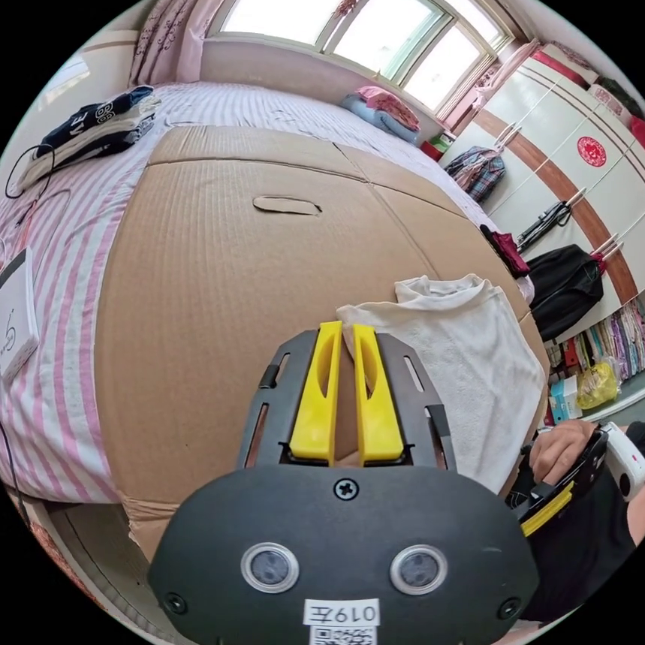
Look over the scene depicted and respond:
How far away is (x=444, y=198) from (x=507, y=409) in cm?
132.2

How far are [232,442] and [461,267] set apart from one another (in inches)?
31.86

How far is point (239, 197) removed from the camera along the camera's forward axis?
40.3 centimetres

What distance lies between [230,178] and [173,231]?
0.229 metres

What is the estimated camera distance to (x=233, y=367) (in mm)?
250

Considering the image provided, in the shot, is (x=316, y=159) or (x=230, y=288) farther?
(x=316, y=159)

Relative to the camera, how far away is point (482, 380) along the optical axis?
1.326 ft

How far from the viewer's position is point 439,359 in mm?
378

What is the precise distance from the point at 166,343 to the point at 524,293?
74.79 inches

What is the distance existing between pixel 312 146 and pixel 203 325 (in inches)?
33.65

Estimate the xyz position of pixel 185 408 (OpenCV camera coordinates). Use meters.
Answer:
(-0.162, 0.098, 0.205)

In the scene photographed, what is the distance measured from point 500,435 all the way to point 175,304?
710mm

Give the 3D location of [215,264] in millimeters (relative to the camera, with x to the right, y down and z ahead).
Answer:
(-172, -92, 308)

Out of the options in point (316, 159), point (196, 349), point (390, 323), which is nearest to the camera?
point (196, 349)

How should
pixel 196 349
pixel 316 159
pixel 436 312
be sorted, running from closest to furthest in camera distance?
1. pixel 196 349
2. pixel 436 312
3. pixel 316 159

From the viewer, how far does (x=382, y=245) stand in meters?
0.494

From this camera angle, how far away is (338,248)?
430 millimetres

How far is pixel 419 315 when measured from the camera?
41.3 centimetres

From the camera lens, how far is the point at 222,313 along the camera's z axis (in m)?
0.278

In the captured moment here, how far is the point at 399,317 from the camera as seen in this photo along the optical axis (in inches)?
15.12

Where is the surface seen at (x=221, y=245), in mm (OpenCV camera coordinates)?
(-176, -132, 329)

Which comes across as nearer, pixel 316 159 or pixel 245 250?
pixel 245 250
